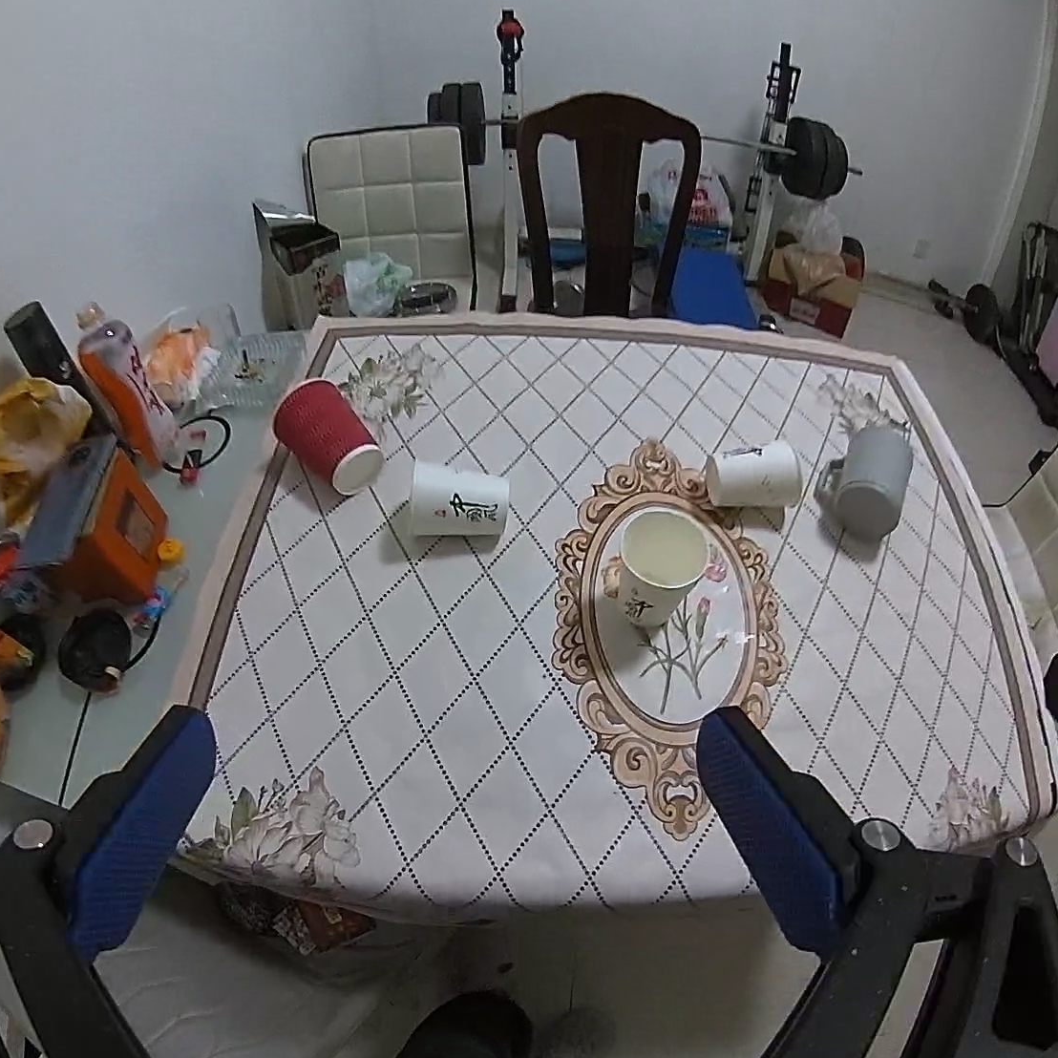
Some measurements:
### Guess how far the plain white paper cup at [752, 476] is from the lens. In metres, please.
Around 0.518m

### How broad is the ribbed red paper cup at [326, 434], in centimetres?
Around 7.7cm

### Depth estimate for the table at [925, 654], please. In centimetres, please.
Around 43.6cm

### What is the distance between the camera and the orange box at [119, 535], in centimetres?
Around 50.8cm

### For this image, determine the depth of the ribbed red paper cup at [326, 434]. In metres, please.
Around 0.576m

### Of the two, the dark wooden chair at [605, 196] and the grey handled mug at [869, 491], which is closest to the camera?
The grey handled mug

